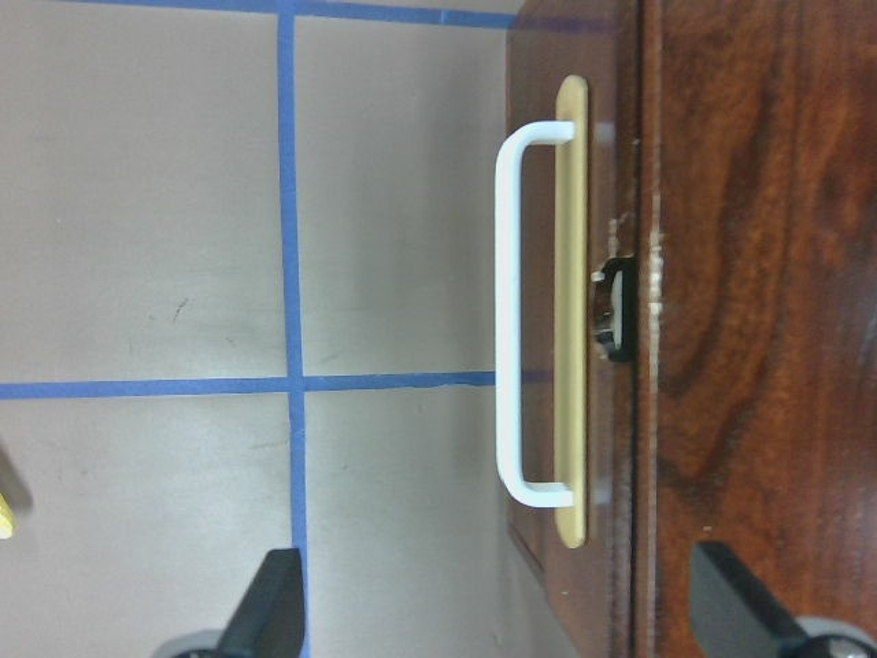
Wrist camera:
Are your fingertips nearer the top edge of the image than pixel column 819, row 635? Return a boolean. True.
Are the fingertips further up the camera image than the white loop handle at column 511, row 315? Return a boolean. False.
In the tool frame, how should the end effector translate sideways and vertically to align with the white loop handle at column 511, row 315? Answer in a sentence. The in-plane displacement from the gripper axis to the white loop handle at column 511, row 315 amounts to 0.017m to the right and 0.051m up.
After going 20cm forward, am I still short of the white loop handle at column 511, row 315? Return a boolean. false
